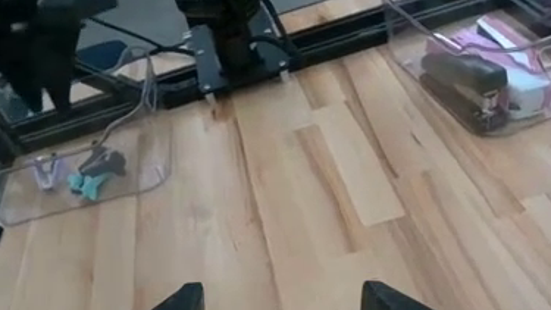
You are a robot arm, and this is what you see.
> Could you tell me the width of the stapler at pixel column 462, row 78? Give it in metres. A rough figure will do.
Best guess: 0.07 m.
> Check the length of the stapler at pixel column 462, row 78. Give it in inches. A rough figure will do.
Somewhere around 4 in.
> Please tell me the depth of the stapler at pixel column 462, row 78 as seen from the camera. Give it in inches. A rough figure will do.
Somewhere near 20 in.
